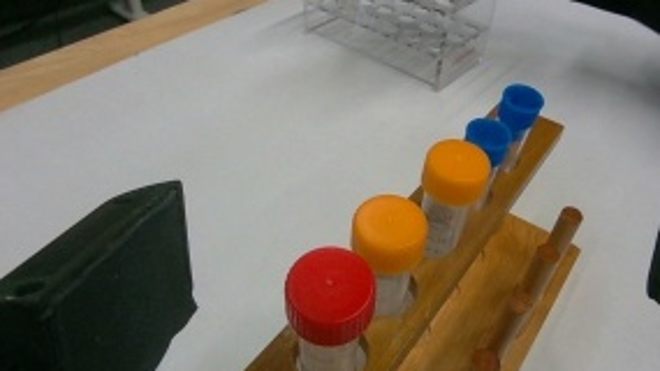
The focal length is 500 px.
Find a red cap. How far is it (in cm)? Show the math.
Position in the image: (330, 284)
Edges: (330, 246), (330, 344)
Size in the image = 344 - 246 = 98 px
Real size ≈ 2.2 cm
Depth = focal length * real size / size in the image = 500 * 2.2 / 98 = 11.2 cm
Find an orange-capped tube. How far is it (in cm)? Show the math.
Position in the image: (457, 161)
Edges: (422, 198), (478, 198)
Size in the image = 478 - 422 = 56 px
Real size ≈ 1.8 cm
Depth = focal length * real size / size in the image = 500 * 1.8 / 56 = 16.1 cm
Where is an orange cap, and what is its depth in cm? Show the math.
Position in the image: (387, 219)
Edges: (390, 195), (390, 272)
Size in the image = 272 - 195 = 77 px
Real size ≈ 2.2 cm
Depth = focal length * real size / size in the image = 500 * 2.2 / 77 = 14.3 cm
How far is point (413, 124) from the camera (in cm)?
38.9
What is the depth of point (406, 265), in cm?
13.8
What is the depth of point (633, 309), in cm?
27.4
